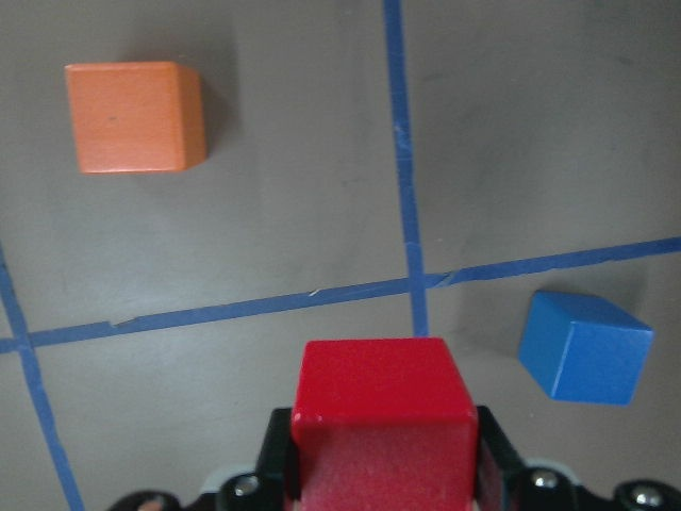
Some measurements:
Operator: Compute the depth of the spot at pixel <419, 463> in camera coordinates. Measure in cm. Number only.
Robot: 12.9
Operator: How much more remote from the camera is the spot at pixel <69, 302> than the spot at pixel <98, 97> (cm)? Number only.
Robot: 7.6
Operator: How far off is the spot at pixel <442, 159> from the spot at pixel <69, 302> (cm)? Number only.
Robot: 23.9
